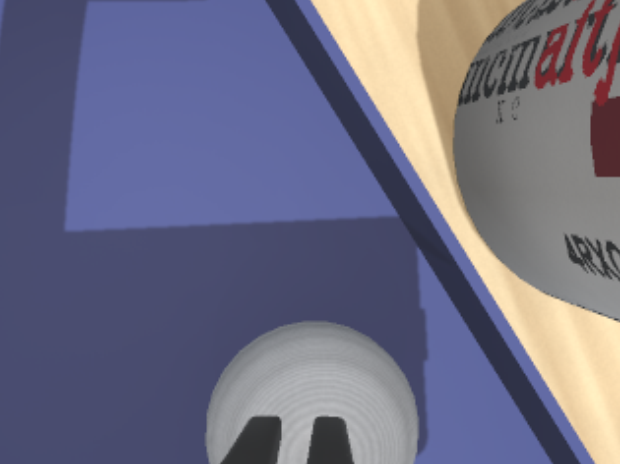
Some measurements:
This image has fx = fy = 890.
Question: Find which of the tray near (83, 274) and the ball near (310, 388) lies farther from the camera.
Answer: the tray

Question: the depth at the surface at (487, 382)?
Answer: 195 mm

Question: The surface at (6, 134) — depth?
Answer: 181 mm

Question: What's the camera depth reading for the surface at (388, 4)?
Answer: 190 mm

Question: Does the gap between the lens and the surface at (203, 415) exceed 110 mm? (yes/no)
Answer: yes

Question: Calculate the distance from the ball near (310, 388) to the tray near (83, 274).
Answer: 58 mm

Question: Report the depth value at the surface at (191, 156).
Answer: 185 mm

